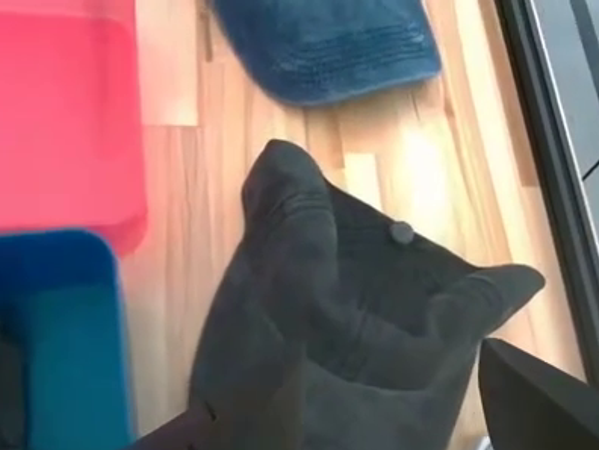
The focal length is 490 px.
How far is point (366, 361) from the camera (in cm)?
25.8
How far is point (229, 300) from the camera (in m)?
0.29
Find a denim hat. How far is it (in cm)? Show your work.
Position in the image: (325, 50)
Endpoints: (236, 53), (437, 53)
Size in pixels = 437 - 236 = 201 px
Real size ≈ 14.9 cm
Depth = focal length × real size / size in pixels = 490 × 14.9 / 201 = 36.3 cm
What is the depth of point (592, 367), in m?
0.35
